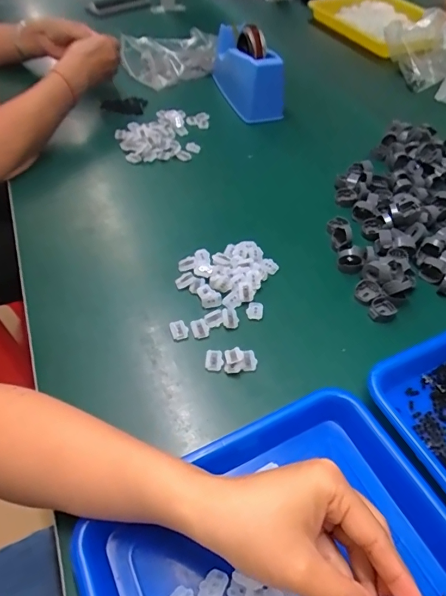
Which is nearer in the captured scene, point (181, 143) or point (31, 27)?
point (181, 143)

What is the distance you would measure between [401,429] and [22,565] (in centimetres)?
40.4

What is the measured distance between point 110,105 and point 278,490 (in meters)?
0.691

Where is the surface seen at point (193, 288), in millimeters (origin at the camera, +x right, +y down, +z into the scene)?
(-32, -11, 465)

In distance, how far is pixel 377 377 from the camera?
0.374 meters

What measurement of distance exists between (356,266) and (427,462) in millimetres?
222

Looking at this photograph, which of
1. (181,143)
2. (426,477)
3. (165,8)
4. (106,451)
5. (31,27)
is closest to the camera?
(106,451)

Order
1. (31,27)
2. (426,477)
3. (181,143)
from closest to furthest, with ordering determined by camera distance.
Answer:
(426,477)
(181,143)
(31,27)

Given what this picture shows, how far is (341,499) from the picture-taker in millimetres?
232

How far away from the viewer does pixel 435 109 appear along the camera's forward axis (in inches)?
29.48

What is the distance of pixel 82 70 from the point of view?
629 millimetres

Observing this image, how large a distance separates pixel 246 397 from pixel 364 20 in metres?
1.005

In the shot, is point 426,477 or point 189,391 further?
point 189,391

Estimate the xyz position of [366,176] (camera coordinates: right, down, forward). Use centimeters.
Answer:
(19.6, -16.5, 56.9)

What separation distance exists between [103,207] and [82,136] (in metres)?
0.218

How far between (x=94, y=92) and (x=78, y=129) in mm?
64

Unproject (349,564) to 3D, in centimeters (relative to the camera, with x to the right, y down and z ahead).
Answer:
(7.7, 16.2, 25.5)

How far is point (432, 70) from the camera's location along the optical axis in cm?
83.2

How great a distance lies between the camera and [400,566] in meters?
0.223

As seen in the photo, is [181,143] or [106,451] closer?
[106,451]

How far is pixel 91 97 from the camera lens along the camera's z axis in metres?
0.677

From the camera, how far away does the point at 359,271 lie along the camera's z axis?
0.486m

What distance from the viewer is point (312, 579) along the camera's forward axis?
8.55 inches
